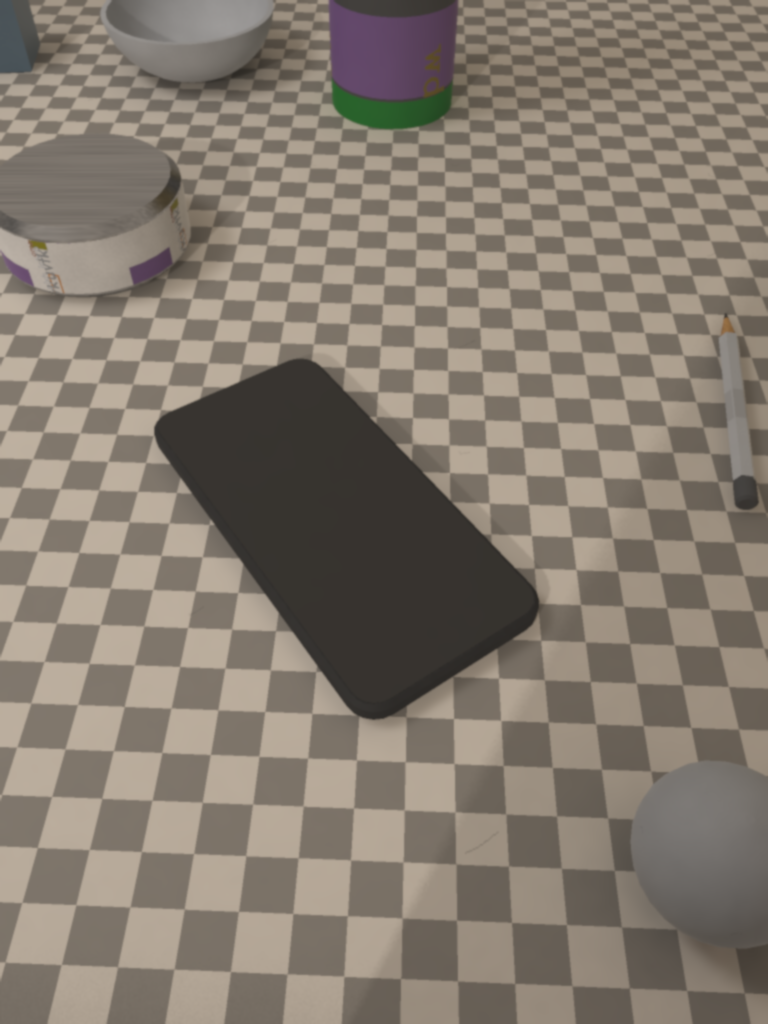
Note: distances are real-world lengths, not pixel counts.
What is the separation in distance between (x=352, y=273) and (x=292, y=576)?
17.5 centimetres

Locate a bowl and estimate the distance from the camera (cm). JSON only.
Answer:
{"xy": [188, 28], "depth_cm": 54.5}

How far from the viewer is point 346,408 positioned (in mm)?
332

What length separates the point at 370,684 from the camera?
25.9cm

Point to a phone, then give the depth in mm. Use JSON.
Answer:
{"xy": [346, 536], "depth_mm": 293}

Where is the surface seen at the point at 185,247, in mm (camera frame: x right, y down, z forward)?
(-91, -121, 402)

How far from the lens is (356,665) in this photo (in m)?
0.263

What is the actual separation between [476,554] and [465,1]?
0.474 meters

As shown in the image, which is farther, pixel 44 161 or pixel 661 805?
pixel 44 161

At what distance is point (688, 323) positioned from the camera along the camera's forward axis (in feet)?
1.245

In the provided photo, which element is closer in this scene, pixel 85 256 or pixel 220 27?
pixel 85 256

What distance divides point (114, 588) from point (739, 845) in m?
0.198

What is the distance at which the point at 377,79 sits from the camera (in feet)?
1.522

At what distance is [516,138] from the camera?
479 millimetres

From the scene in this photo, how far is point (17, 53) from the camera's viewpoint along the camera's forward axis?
513 mm

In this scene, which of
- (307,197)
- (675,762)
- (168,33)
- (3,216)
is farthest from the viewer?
(168,33)

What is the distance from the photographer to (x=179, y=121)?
1.600 ft

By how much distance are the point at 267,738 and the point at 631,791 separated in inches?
4.12

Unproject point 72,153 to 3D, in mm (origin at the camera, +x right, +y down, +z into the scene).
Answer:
(-140, -162, 397)
